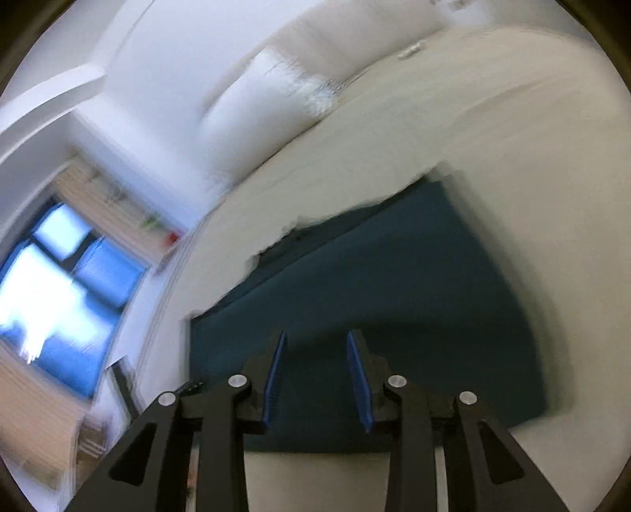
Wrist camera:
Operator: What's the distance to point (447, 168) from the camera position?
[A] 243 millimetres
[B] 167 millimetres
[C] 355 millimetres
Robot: [A] 243 millimetres
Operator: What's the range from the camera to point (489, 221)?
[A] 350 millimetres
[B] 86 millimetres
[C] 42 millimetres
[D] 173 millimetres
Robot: [D] 173 millimetres
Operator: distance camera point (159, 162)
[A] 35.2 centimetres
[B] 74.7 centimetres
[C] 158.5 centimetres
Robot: [C] 158.5 centimetres
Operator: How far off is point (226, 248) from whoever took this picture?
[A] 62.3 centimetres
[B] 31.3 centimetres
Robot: [A] 62.3 centimetres
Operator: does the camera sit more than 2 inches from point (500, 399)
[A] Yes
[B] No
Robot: [A] Yes
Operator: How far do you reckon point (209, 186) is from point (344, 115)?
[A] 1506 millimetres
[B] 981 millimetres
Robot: [A] 1506 millimetres
